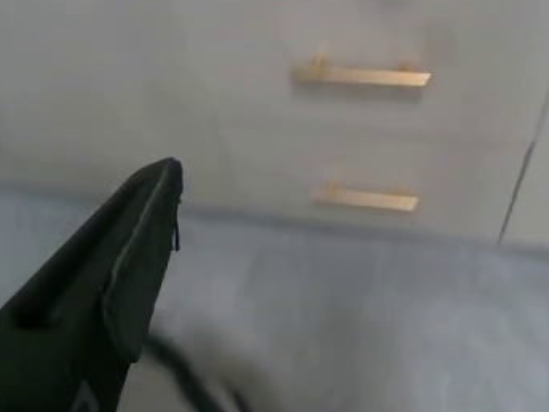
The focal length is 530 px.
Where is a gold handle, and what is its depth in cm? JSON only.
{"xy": [331, 195], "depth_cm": 77.8}
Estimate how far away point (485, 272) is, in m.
0.883
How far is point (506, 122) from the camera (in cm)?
61.3
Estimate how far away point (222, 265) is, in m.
0.897
